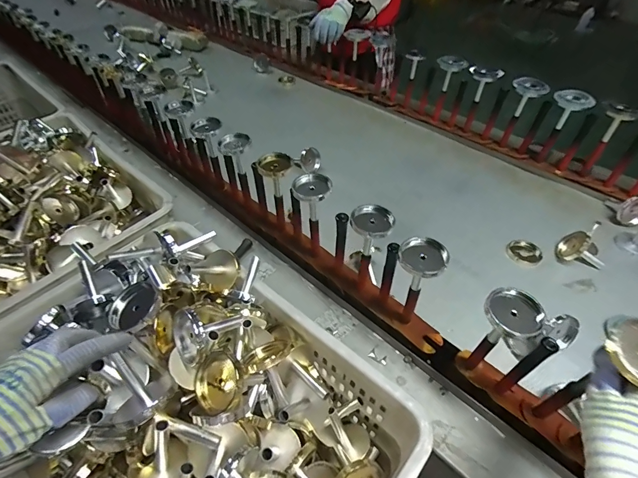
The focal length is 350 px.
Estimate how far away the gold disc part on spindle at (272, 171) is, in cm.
66.4
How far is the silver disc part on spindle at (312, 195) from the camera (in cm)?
61.7
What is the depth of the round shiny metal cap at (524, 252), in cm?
71.4
